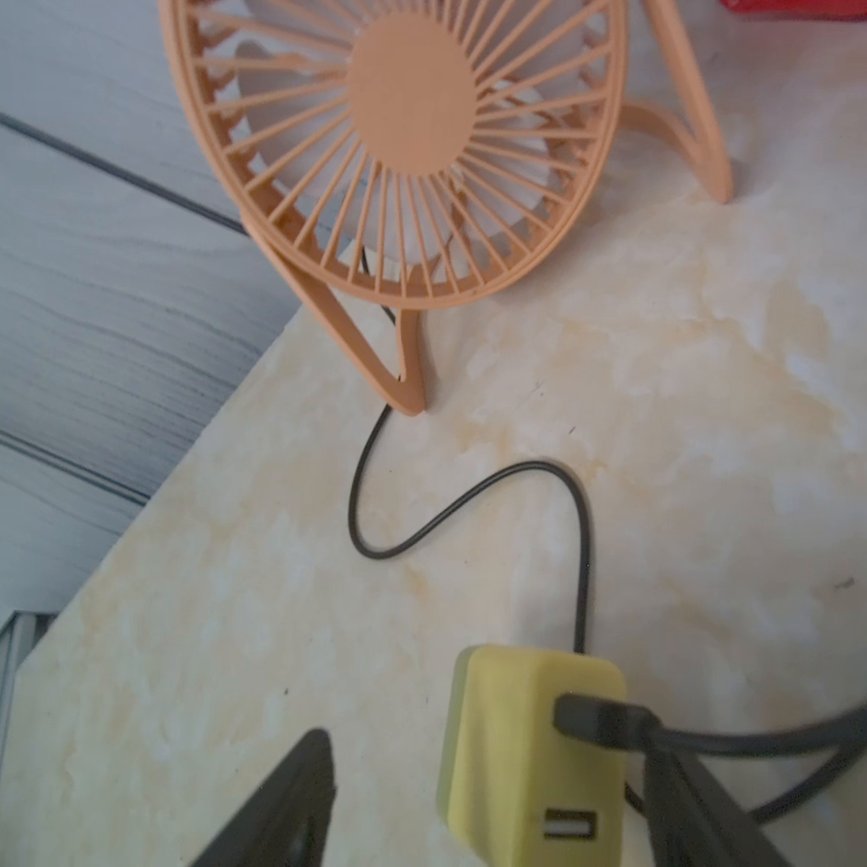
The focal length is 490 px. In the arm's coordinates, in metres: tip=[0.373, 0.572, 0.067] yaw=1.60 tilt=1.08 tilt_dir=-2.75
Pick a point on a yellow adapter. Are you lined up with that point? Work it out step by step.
Yellow adapter: at (530, 751)
Spot straight below the gripper: (588, 728)
Gap right in the image ≈ 0.011 m, after correcting for the viewing angle (in raw pixels, the point is left of the landing spot)
Gap up in the image ≈ -0.003 m
Image right, in the arm's axes = (cos(yaw), sin(yaw)) = (cos(1.60), sin(1.60)) = (-0.029, 1.000)
Image up, in the arm's axes = (-sin(yaw), cos(yaw)) = (-1.000, -0.029)
Move = gap right · image right + gap up · image up = 0.011 · (-0.029, 1.000) + (-0.003) · (-1.000, -0.029) = (0.003, 0.011) m
Target = tip + move = (0.373, 0.572) + (0.003, 0.011) = (0.376, 0.583) m
Distance to move = √(0.003² + 0.011²) = 0.011 m
Lined up (within 0.02 m)? 0.011 < 0.02, so yes
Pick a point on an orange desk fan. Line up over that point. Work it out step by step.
Orange desk fan: at (399, 143)
Spot straight below the gripper: (588, 728)
Gap right in the image ≈ -0.008 m
Gap up in the image ≈ 0.136 m
Image right, in the arm's axes = (cos(yaw), sin(yaw)) = (cos(1.60), sin(1.60)) = (-0.029, 1.000)
Image up, in the arm's axes = (-sin(yaw), cos(yaw)) = (-1.000, -0.029)
Move = gap right · image right + gap up · image up = -0.008 · (-0.029, 1.000) + 0.136 · (-1.000, -0.029) = (-0.136, -0.012) m
Target = tip + move = (0.373, 0.572) + (-0.136, -0.012) = (0.237, 0.560) m
Distance to move = √((-0.136)² + (-0.012)²) = 0.137 m
Lined up before the move (within 0.02 m)? 0.137 ≥ 0.02, so no
